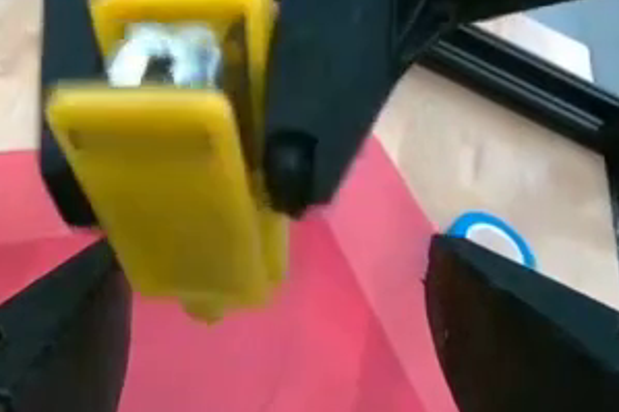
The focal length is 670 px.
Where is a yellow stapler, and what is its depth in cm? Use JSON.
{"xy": [172, 152], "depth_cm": 5.9}
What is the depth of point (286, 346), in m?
0.368
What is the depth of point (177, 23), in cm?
6.5
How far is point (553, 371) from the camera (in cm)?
7.2
